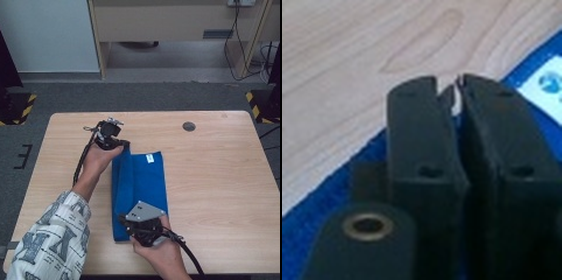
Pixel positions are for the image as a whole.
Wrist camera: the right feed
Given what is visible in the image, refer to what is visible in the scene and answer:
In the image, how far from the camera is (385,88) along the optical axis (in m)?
0.196

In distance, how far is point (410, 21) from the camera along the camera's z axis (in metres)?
0.207

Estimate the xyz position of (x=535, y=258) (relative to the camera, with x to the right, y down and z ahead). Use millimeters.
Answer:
(14, 15, 82)

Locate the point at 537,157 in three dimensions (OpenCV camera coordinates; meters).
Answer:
(0.016, 0.002, 0.085)

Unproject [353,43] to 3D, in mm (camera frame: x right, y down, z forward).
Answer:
(-23, -32, 200)

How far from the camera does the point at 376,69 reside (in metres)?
0.198

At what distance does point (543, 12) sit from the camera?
21.7cm

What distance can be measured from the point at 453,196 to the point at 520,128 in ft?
0.059

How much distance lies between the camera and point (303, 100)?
190 millimetres

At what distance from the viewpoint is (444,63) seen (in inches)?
7.99

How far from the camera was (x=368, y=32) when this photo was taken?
0.202 metres

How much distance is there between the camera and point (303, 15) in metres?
0.201

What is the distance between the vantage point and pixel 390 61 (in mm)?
200
